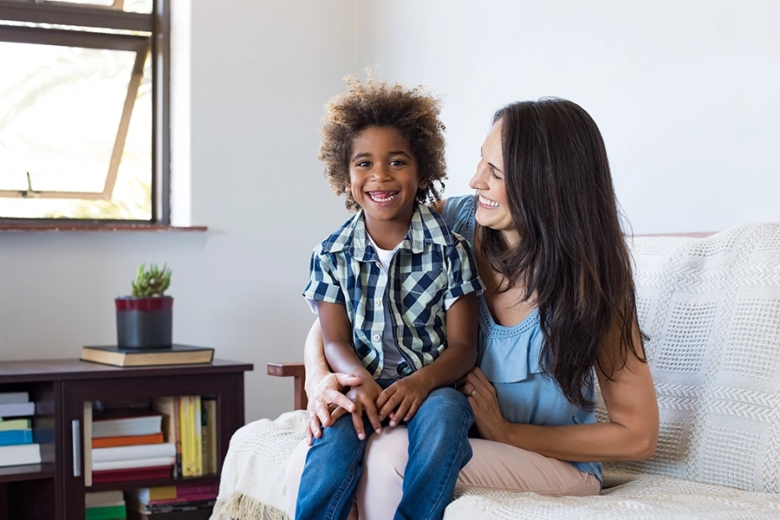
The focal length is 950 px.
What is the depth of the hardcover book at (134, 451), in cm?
252.3
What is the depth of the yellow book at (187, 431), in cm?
259.8
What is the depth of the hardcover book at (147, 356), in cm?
258.0
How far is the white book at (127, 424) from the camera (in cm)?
253.1
